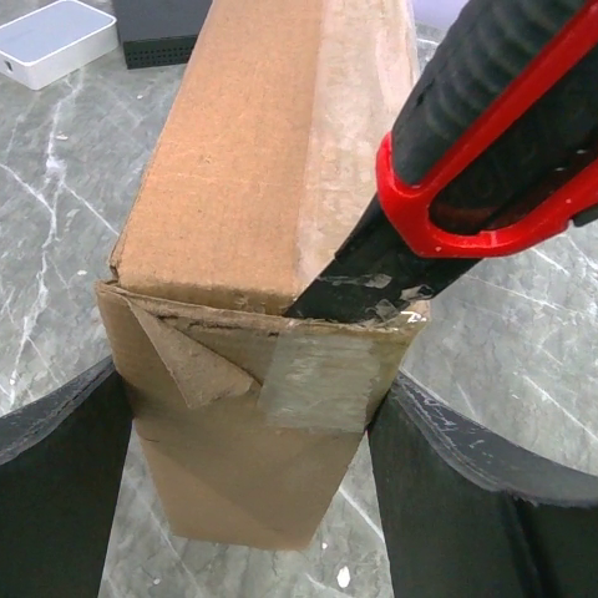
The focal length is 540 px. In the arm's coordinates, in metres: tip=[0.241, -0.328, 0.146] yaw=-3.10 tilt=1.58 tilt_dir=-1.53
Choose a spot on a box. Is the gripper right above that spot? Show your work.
Box: pixel (258, 386)
Where the gripper would land: (251, 365)
Gap right in the picture ≈ 0.001 m
Gap up in the picture ≈ -0.021 m
Picture right, in the arm's axes = (cos(yaw), sin(yaw)) = (cos(-3.10), sin(-3.10)) = (-0.999, -0.042)
Picture up, in the arm's axes = (-sin(yaw), cos(yaw)) = (0.042, -0.999)
Move = gap right * picture right + gap up * picture up = 0.001 * (-0.999, -0.042) + (-0.021) * (0.042, -0.999) = (-0.002, 0.021) m
Goal = tip + move = (0.241, -0.328) + (-0.002, 0.021) = (0.239, -0.307) m
Length of the move = sqrt((-0.002)^2 + 0.021^2) = 0.021 m
Lined up (within 0.02 m)? 0.021 >= 0.02, so no
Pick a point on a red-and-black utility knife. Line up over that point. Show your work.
Red-and-black utility knife: pixel (581, 99)
Where the gripper would land: (251, 365)
Gap right in the picture ≈ 0.036 m
Gap up in the picture ≈ -0.026 m (as if seen from straight overhead; perspective puts the point's pixel above the landing spot)
Picture right, in the arm's axes = (cos(yaw), sin(yaw)) = (cos(-3.10), sin(-3.10)) = (-0.999, -0.042)
Picture up, in the arm's axes = (-sin(yaw), cos(yaw)) = (0.042, -0.999)
Move = gap right * picture right + gap up * picture up = 0.036 * (-0.999, -0.042) + (-0.026) * (0.042, -0.999) = (-0.037, 0.024) m
Goal = tip + move = (0.241, -0.328) + (-0.037, 0.024) = (0.204, -0.304) m
Length of the move = sqrt((-0.037)^2 + 0.024^2) = 0.044 m
Lined up before the move (within 0.02 m)? 0.044 >= 0.02, so no
